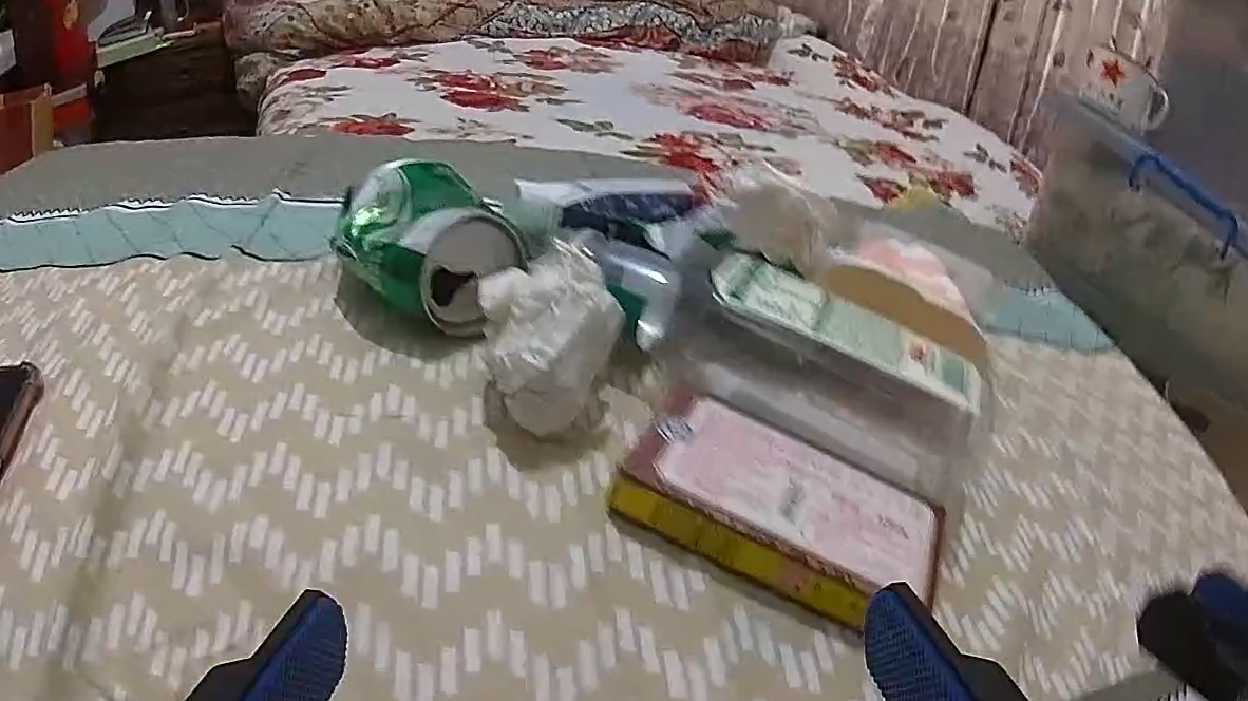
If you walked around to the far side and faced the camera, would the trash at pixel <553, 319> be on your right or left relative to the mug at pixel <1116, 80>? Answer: right
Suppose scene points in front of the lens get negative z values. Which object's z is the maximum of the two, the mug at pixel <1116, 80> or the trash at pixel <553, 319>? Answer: the trash
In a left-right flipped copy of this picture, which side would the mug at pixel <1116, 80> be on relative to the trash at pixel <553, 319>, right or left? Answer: left
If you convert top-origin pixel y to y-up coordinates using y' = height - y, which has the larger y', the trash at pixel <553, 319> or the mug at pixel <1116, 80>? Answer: the mug
